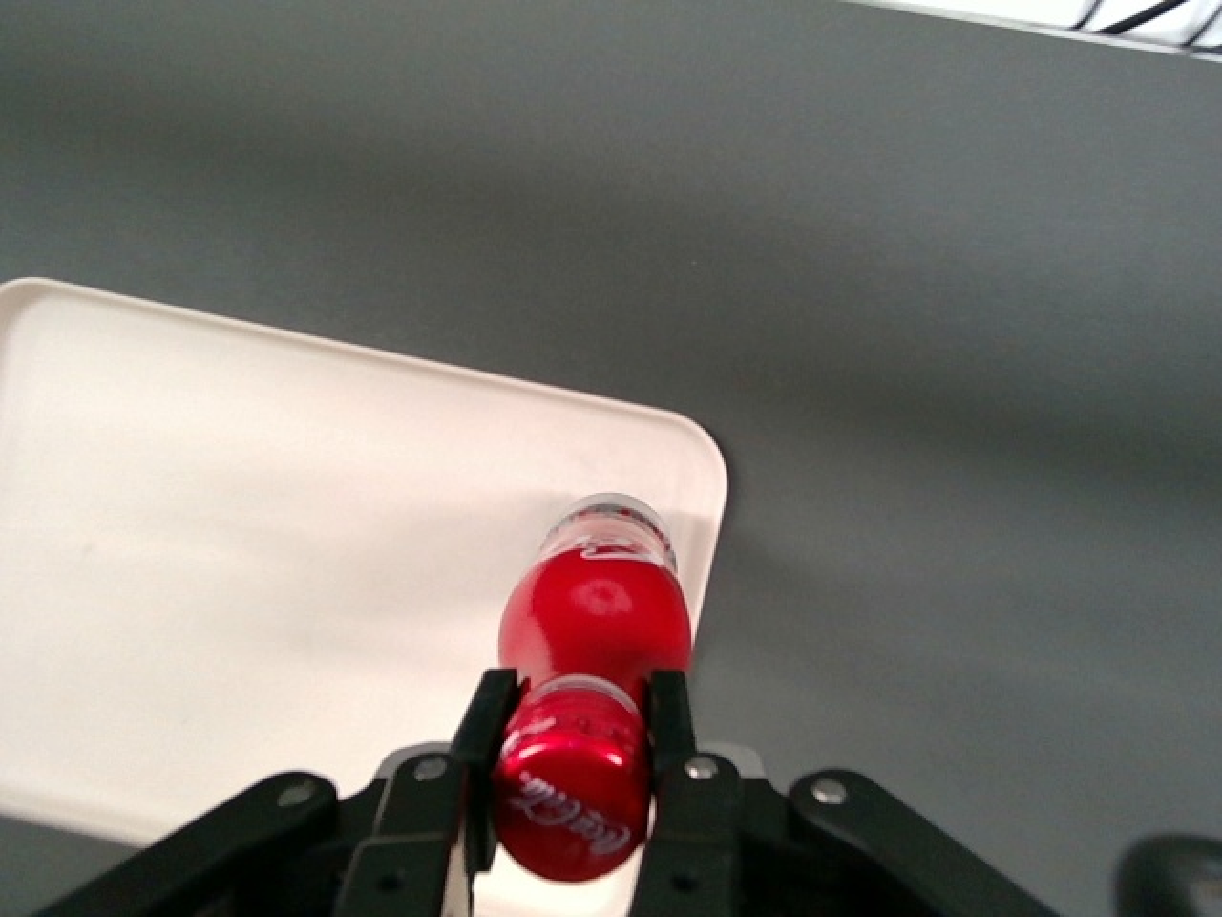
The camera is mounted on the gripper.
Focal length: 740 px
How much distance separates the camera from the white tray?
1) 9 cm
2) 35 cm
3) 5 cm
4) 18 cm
2
